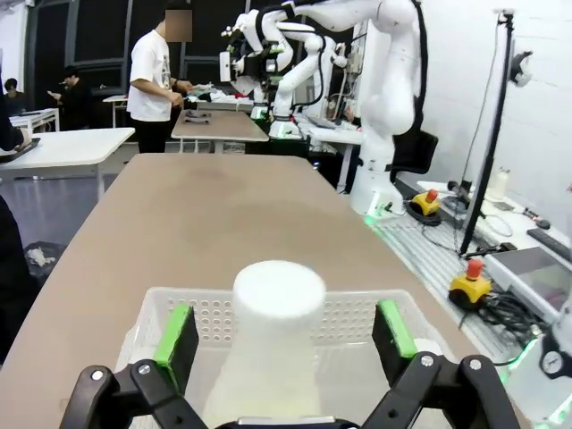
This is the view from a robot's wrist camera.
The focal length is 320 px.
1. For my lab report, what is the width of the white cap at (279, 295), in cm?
Approx. 4.5 cm.
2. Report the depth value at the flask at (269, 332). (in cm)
Approx. 14.8 cm.
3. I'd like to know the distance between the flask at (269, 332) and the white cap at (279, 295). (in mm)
Approx. 19 mm.
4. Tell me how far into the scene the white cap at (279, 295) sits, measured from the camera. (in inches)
Approx. 6.1 in.
